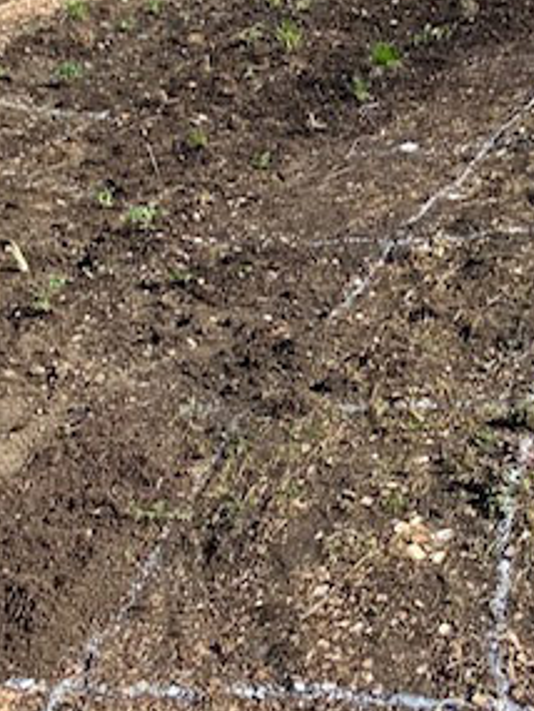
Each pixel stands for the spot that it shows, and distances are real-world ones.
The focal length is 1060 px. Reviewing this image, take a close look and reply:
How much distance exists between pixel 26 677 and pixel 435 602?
3.19 feet

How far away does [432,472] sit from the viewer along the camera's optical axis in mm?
2834

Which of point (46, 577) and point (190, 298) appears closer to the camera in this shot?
point (46, 577)

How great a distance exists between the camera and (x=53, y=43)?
6775 millimetres

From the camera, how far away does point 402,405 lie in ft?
10.2

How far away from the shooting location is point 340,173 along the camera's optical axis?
4831 millimetres

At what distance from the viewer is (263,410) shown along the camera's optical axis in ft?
10.7

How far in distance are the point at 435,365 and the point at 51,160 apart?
2.84m

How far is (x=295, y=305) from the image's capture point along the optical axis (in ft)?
12.5

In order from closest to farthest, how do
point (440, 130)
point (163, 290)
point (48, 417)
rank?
point (48, 417) → point (163, 290) → point (440, 130)

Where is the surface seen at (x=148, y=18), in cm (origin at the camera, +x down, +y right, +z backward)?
(-224, -78, -711)

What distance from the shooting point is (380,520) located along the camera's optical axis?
2.72 m

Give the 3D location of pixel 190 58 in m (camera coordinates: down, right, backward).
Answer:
(-1.76, -0.44, -6.31)

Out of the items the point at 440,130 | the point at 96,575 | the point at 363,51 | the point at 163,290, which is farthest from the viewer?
the point at 363,51

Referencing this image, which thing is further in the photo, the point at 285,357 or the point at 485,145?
the point at 485,145

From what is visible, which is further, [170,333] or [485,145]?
[485,145]

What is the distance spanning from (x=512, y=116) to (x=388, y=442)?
2.55 m

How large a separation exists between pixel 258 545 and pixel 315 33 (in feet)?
14.2

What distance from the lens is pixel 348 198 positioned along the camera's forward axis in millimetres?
4560

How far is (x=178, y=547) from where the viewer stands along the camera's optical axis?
9.18ft

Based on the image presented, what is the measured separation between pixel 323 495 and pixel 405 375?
578mm

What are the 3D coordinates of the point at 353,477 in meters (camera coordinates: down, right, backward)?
(0.34, 0.24, -2.89)

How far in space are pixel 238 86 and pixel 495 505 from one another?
3.75 meters
